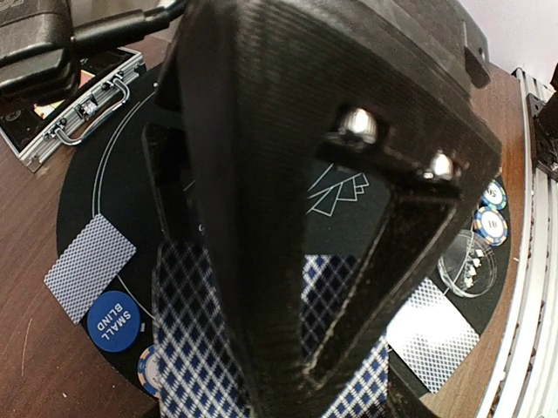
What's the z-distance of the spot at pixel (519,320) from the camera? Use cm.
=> 19.9 centimetres
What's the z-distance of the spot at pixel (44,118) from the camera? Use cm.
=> 24.9 centimetres
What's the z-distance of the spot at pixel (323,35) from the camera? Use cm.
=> 2.6 centimetres
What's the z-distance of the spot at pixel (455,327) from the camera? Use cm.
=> 19.4 centimetres
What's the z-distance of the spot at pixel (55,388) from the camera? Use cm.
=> 16.0 centimetres
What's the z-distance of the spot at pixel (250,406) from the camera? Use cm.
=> 5.4 centimetres
